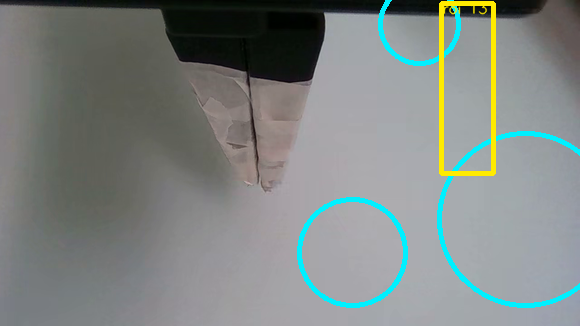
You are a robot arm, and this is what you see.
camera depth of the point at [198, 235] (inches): 9.5
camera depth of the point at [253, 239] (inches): 9.9
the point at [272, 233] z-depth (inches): 10.0
